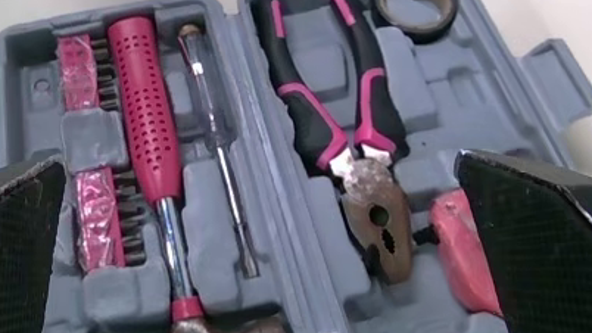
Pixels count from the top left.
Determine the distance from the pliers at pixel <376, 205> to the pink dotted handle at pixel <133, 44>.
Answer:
5.4 inches
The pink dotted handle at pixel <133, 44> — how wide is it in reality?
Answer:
0.9 inches
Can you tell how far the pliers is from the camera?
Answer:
9.5 inches
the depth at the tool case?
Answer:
10.7 inches
